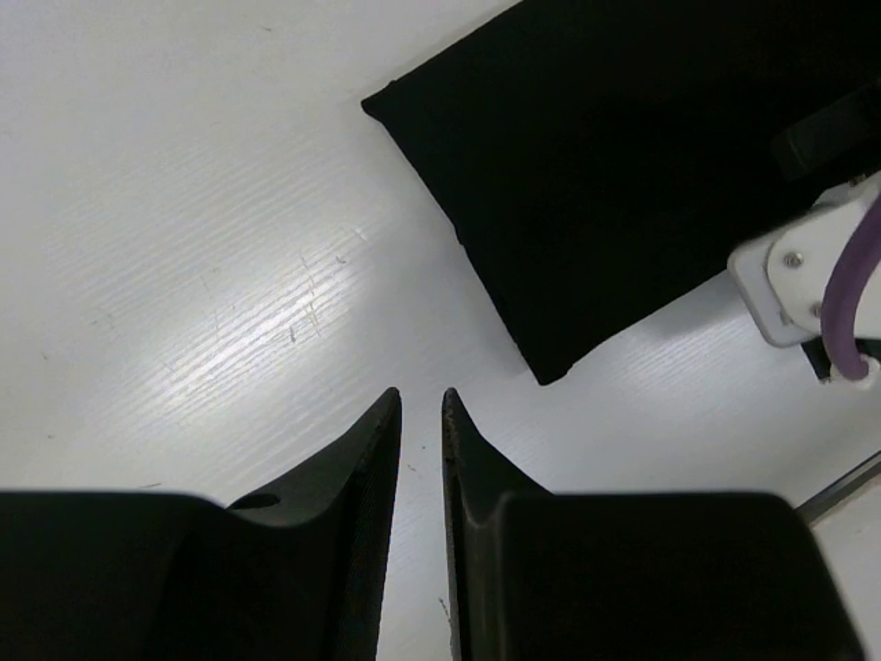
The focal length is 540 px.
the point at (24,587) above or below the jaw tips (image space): below
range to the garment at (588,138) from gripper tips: 21.3 cm
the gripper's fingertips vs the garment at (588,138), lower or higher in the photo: lower
